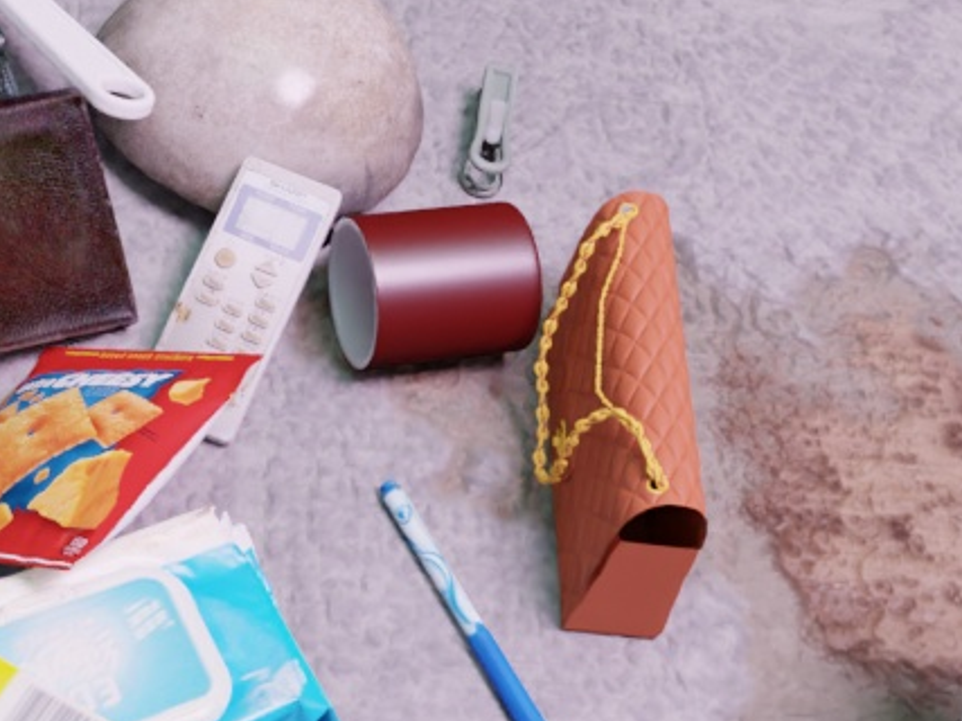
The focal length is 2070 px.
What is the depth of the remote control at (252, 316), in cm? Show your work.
Opposite edges: (325, 184), (207, 441)
Physical size parallel to the image plane ~ 13.3 cm
Size in the image = sqrt((325 - 207)**2 + (441 - 184)**2) = 283 px
Distance from the camera = focal length * physical size / size in the image = 2070 * 13.3 / 283 = 97.3 cm
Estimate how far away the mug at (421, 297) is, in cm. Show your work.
Opposite edges: (327, 286), (543, 286)
Physical size parallel to the image plane ~ 10.4 cm
Size in the image = 543 - 327 = 216 px
Distance from the camera = focal length * physical size / size in the image = 2070 * 10.4 / 216 = 99.7 cm
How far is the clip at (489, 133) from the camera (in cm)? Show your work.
Opposite edges: (503, 68), (478, 199)
Physical size parallel to the image plane ~ 7.0 cm
Size in the image = sqrt((503 - 478)**2 + (199 - 68)**2) = 133 px
Distance from the camera = focal length * physical size / size in the image = 2070 * 7.0 / 133 = 108.9 cm
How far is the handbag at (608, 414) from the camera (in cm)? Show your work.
Opposite edges: (596, 211), (650, 639)
Physical size parallel to the image plane ~ 19.5 cm
Size in the image = sqrt((650 - 596)**2 + (639 - 211)**2) = 431 px
Distance from the camera = focal length * physical size / size in the image = 2070 * 19.5 / 431 = 93.7 cm
